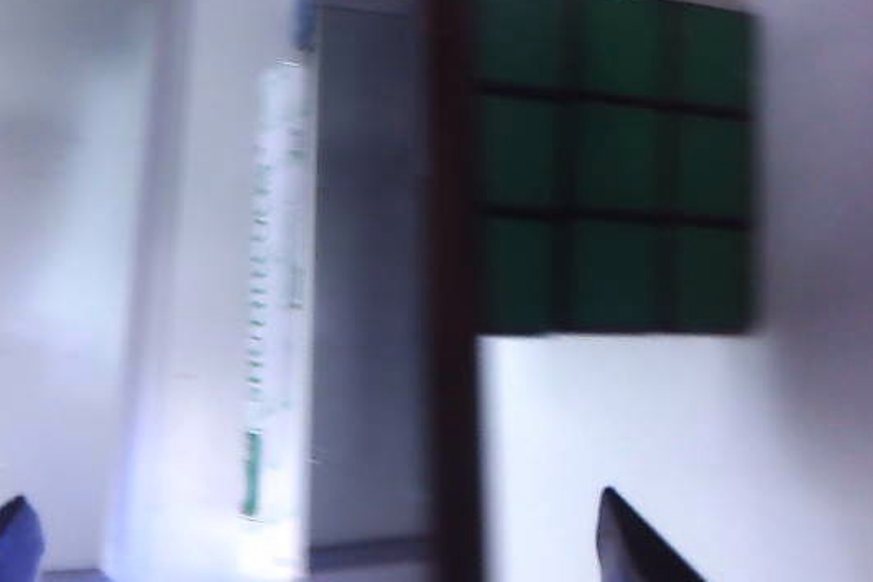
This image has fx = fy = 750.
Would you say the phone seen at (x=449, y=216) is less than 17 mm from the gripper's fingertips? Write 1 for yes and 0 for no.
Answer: 0
